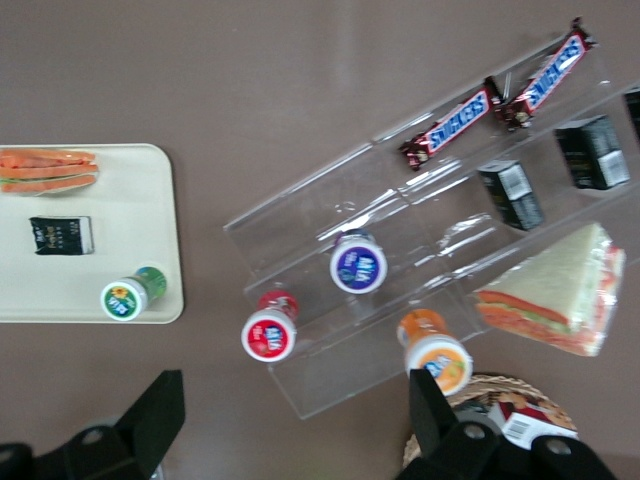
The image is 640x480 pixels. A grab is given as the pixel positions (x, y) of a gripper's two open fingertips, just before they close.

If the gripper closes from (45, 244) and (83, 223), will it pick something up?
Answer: No

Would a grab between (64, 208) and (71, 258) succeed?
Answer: Yes

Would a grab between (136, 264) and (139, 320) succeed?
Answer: Yes

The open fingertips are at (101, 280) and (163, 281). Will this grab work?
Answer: Yes

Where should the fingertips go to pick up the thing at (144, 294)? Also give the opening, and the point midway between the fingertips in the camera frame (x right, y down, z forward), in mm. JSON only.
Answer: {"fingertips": [[116, 271], [149, 315]], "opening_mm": 75, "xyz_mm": [-262, 73, 525]}

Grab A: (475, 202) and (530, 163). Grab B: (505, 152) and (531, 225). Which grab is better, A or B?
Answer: A

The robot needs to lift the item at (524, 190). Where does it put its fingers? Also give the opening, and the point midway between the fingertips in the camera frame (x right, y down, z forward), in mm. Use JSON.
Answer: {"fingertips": [[483, 219], [534, 171]], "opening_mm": 73, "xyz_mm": [205, -50, 426]}

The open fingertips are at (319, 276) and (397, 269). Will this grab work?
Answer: Yes

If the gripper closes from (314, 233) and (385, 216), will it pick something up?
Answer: No

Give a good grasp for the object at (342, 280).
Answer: [[321, 266], [391, 253]]

